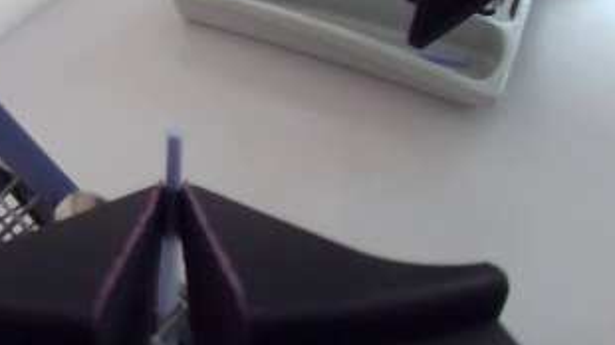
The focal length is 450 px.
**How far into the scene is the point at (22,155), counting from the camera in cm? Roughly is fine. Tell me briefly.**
About 11 cm.

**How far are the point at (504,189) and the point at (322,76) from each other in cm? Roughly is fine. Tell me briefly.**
Close to 18 cm.

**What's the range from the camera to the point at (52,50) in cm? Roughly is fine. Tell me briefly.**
Estimated at 45 cm.

